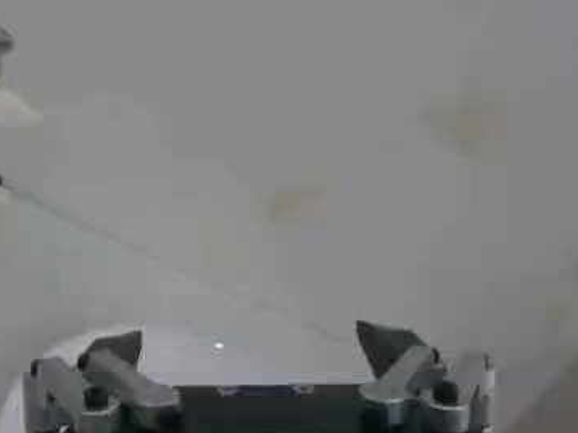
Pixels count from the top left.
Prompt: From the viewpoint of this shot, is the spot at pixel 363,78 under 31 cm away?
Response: No

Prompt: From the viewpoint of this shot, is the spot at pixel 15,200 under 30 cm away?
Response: No

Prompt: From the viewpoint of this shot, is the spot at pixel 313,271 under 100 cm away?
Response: Yes

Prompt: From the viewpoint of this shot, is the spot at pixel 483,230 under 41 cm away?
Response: No

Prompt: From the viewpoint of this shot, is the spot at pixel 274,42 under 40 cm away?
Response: No

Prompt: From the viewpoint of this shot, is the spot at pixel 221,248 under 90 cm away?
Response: Yes

